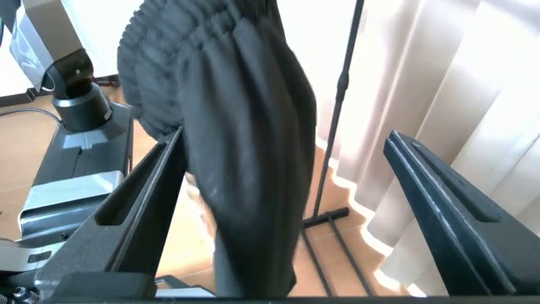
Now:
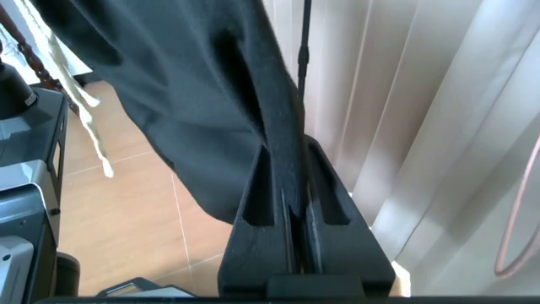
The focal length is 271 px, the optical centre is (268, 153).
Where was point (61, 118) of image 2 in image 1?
[130, 131]
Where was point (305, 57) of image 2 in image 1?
[344, 83]
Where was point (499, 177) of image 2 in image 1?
[531, 215]
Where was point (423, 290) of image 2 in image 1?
out of view
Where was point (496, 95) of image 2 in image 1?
[534, 137]
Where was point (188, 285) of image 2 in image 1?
[210, 287]
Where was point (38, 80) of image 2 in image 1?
hidden
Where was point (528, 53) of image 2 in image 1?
out of view
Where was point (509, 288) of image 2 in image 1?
out of view
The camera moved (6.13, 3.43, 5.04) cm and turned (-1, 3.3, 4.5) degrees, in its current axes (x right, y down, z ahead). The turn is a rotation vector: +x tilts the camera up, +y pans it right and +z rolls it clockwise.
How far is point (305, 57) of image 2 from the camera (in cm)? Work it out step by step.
Same point in image 1: (344, 83)
Lens distortion: small
Corrected for the turn = (344, 83) rotated by (1, -3.3, -4.5) degrees = (322, 74)
Shift in x = 322 - 305 = 17 px
Pixels from centre = 322 - 268 = 54 px
Depth = (focal length × move right - pixels from centre × move ahead) / shift = (271 × 6.13 - 54 × 5.04) / 17 = (1661.23 - 272.16) / 17 = 1389.07 / 17 = 81.7 cm
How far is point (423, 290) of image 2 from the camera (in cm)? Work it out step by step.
Same point in image 1: out of view, so can't triangulate
Depth ≈ 106.7 cm
